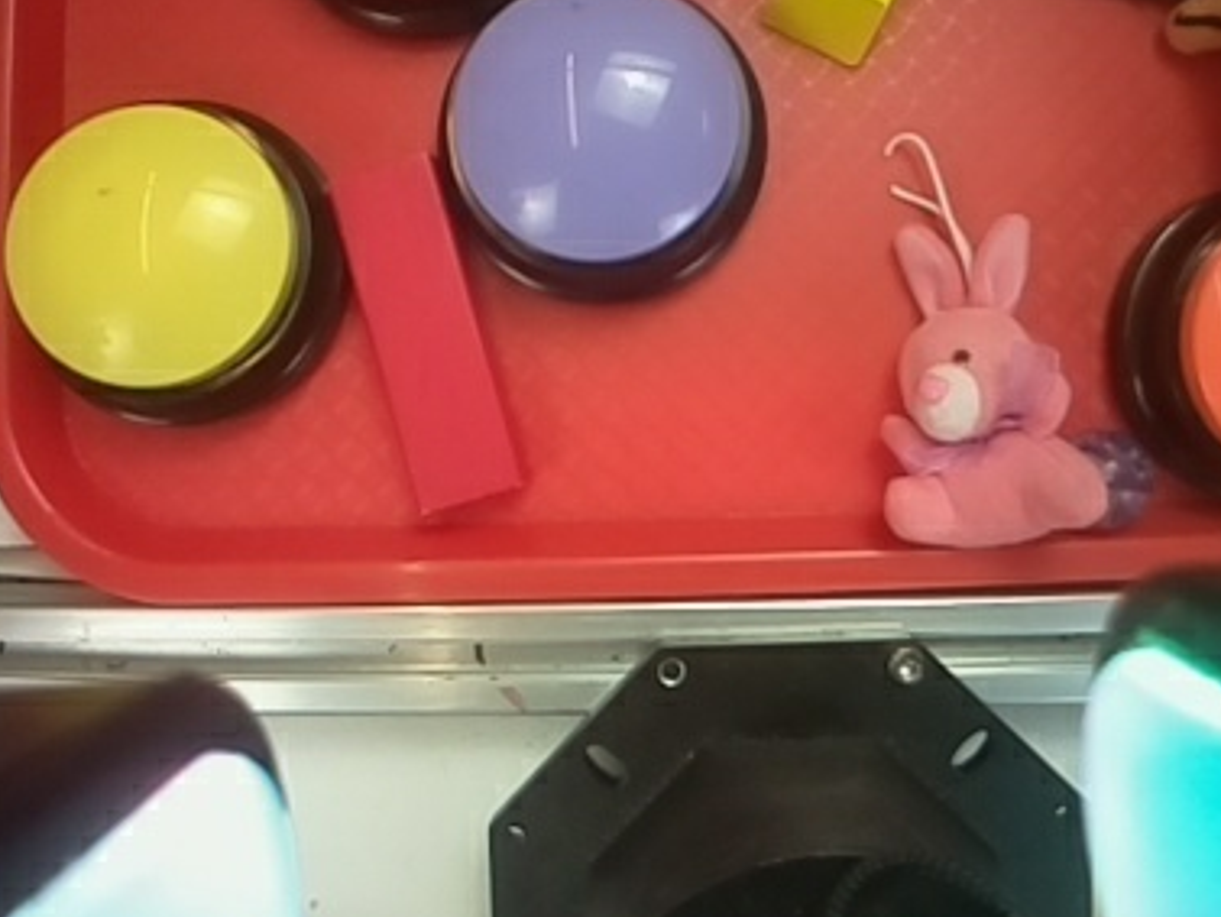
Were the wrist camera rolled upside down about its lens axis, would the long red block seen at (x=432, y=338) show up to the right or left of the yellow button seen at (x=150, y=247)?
Left.
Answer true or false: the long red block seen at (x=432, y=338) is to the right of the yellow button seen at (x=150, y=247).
True.
